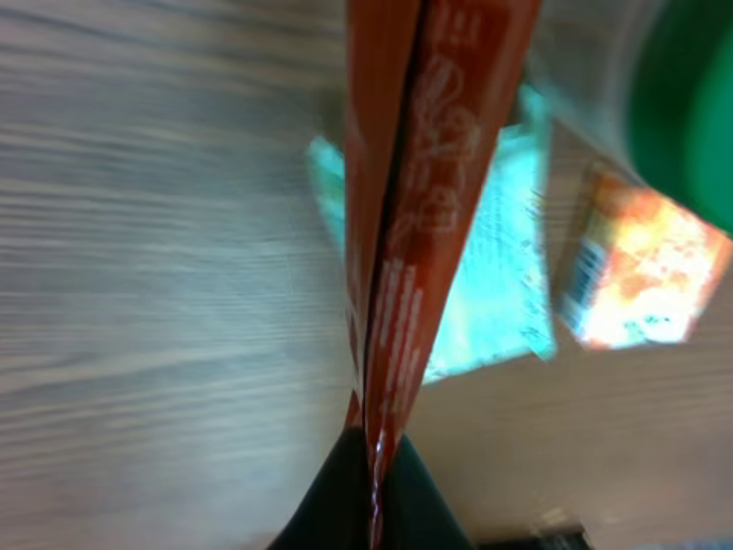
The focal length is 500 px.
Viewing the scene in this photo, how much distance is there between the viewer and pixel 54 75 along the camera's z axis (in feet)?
0.468

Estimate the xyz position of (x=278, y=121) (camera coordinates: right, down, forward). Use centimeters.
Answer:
(-2.8, -5.0, 16.0)

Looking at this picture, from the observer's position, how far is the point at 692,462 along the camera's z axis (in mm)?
342

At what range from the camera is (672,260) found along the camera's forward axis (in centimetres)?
18.5

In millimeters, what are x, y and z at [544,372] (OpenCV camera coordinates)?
(93, 51, 256)

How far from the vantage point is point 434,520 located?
2.36 inches

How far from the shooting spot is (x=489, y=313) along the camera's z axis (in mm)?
193

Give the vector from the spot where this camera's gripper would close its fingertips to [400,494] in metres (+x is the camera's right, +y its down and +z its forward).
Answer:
(0.002, -0.005, -0.029)

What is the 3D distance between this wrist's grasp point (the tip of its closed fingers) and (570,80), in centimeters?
10.3

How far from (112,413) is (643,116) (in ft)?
0.763

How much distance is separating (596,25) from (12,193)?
17.7 centimetres

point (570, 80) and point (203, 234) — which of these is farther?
point (203, 234)

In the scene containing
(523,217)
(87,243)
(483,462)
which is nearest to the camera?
(523,217)

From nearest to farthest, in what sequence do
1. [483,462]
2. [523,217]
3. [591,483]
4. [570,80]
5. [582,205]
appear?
[570,80] → [523,217] → [582,205] → [483,462] → [591,483]

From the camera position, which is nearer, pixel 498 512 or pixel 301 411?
pixel 301 411

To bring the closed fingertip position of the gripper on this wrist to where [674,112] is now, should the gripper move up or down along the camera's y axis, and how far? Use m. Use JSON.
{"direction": "up", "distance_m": 0.065}

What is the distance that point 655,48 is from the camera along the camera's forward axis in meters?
0.092

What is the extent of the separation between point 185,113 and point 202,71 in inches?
0.57

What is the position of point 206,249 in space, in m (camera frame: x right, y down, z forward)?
(-0.058, -0.009, 0.184)

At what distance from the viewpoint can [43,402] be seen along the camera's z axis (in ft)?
0.705

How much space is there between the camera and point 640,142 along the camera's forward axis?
102mm

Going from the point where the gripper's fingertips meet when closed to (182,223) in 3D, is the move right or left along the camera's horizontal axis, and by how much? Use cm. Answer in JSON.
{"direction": "left", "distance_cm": 6.7}

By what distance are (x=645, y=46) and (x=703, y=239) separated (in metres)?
0.116

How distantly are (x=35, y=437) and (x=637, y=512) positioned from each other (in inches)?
15.94

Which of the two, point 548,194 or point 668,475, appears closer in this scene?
point 548,194

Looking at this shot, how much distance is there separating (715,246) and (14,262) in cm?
25.6

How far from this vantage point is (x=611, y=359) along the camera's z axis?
0.260m
